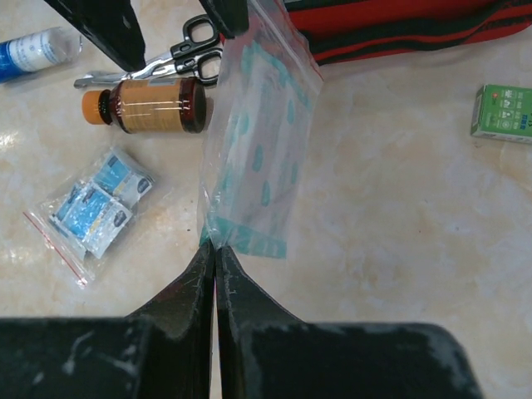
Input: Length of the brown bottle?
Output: It measures roughly 10.3 centimeters.
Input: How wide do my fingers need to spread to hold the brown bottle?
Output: Just about 3.9 centimeters.
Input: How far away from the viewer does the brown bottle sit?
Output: That's 27.6 centimeters.
